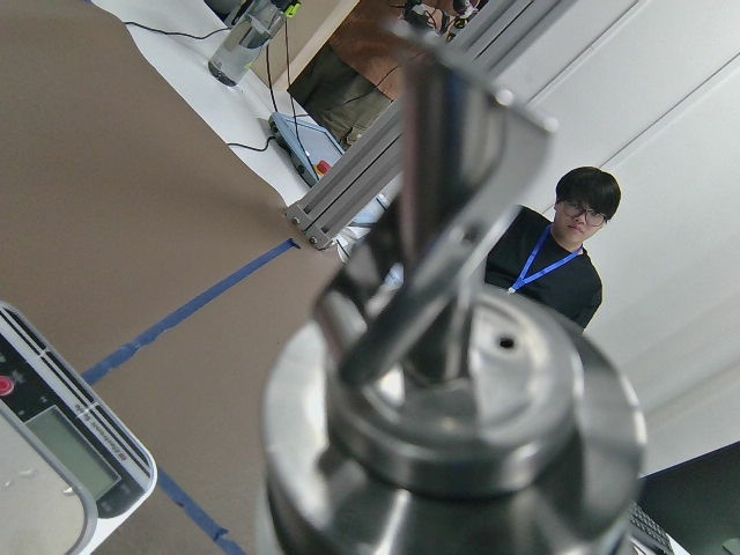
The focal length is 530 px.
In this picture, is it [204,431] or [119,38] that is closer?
[204,431]

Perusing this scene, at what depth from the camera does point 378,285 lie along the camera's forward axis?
15.1 centimetres

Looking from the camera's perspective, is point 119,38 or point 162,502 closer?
point 162,502

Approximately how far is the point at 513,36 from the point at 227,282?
37.5cm

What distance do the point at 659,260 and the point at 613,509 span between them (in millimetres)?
2657

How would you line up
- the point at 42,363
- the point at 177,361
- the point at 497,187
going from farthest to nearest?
1. the point at 177,361
2. the point at 42,363
3. the point at 497,187

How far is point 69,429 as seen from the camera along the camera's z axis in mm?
291

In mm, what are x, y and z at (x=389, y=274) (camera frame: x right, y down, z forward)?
(5, 0, 150)

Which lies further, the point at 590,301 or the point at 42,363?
the point at 590,301

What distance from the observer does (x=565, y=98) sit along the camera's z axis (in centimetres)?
238.8

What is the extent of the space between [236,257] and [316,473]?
432mm

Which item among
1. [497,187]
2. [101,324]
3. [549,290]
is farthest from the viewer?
[549,290]

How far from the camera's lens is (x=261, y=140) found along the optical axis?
1047mm

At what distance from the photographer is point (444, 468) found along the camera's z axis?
127 millimetres

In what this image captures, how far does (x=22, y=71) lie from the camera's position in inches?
19.34

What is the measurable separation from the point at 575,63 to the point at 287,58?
1593 mm

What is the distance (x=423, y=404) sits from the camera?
137 millimetres

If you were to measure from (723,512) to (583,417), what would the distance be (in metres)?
0.871

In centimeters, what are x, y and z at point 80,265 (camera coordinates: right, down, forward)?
(-21.5, -0.8, 39.4)

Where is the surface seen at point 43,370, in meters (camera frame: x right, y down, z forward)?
(-0.185, 0.054, 0.301)

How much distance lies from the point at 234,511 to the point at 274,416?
9.76 inches

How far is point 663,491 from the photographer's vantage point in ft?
2.626

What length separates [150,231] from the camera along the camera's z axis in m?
0.477
